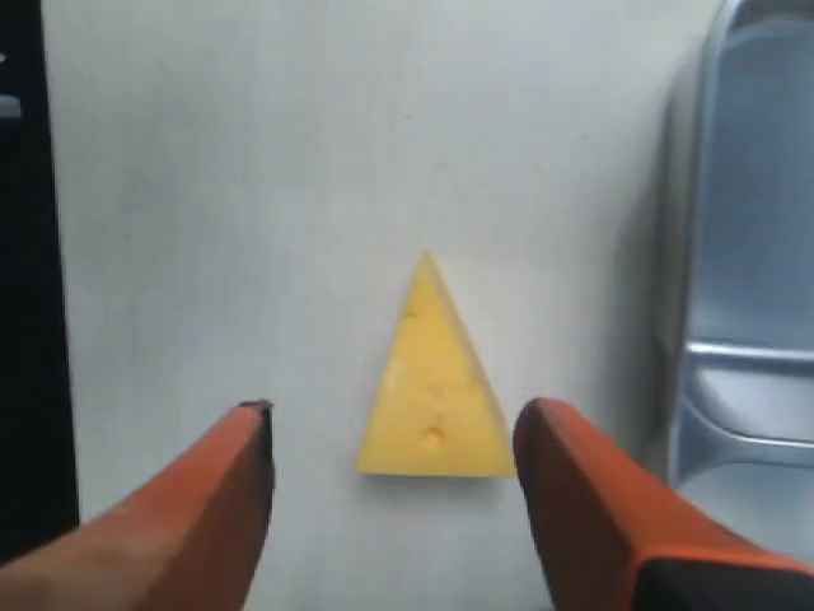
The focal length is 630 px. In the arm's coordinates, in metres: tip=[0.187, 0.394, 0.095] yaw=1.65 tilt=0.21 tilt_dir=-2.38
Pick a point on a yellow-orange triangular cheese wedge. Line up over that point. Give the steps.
Yellow-orange triangular cheese wedge: pixel (427, 396)
Going straight down, the gripper lands at: (432, 335)
Gap right in the picture ≈ -0.001 m
Gap up in the picture ≈ -0.019 m
Picture right, in the arm's axes = (cos(yaw), sin(yaw)) = (cos(1.65), sin(1.65)) = (-0.079, 0.997)
Picture up, in the arm's axes = (-sin(yaw), cos(yaw)) = (-0.997, -0.079)
Move = gap right × picture right + gap up × picture up = -0.001 × (-0.079, 0.997) + (-0.019) × (-0.997, -0.079) = (0.019, 0.001) m
Goal = tip + move = (0.187, 0.394) + (0.019, 0.001) = (0.206, 0.395) m
Length of the move = √(0.019² + 0.001²) = 0.019 m
Lined up before the move (within 0.02 m)? 0.019 < 0.02, so yes
